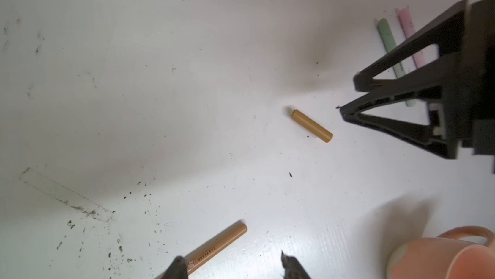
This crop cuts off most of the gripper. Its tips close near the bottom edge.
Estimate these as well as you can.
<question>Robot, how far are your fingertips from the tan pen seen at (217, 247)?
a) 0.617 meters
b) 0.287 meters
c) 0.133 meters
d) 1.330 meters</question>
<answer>c</answer>
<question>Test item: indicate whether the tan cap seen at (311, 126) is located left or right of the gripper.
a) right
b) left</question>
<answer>a</answer>
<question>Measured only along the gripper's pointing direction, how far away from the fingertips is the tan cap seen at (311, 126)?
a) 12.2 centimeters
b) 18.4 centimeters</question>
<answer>b</answer>
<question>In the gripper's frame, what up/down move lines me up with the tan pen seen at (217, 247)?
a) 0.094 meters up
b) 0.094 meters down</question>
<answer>b</answer>
